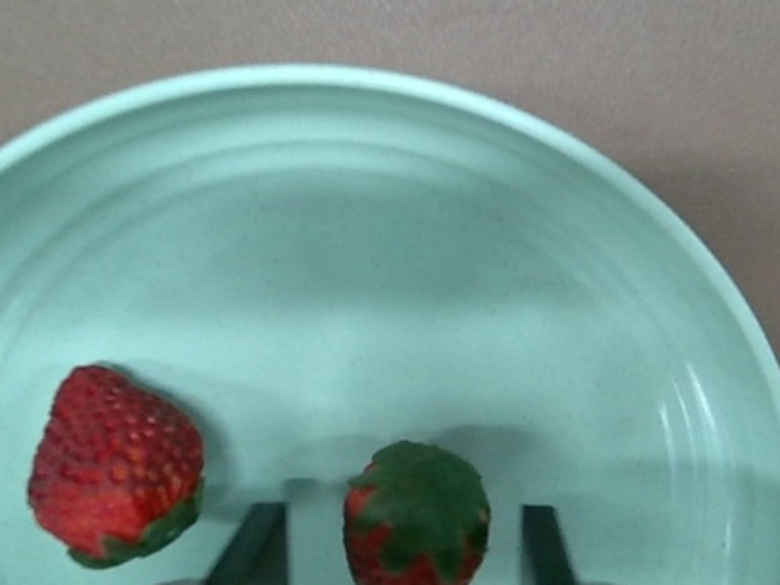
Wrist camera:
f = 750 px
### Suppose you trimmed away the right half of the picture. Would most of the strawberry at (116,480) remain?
Yes.

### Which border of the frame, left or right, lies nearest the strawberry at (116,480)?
Left.

